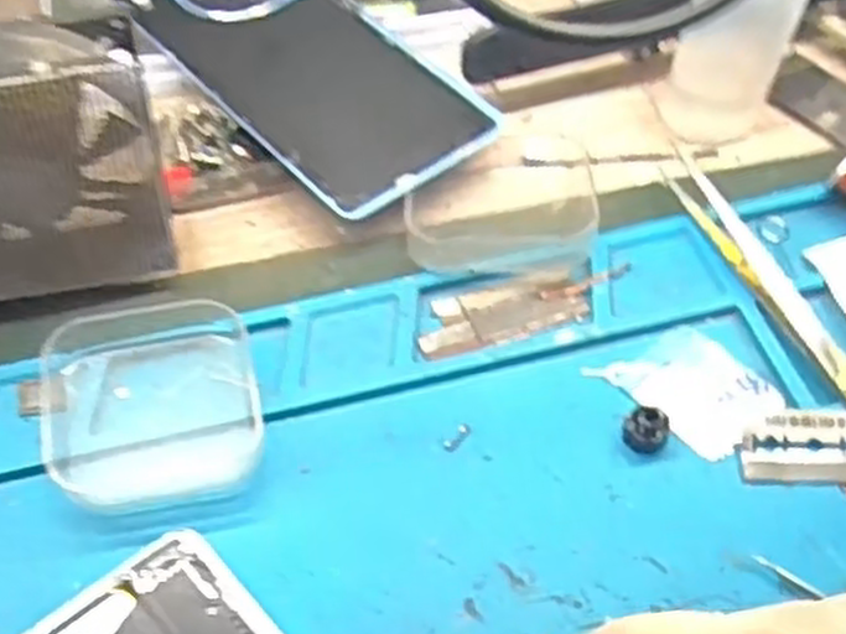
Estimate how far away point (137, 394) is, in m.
0.282
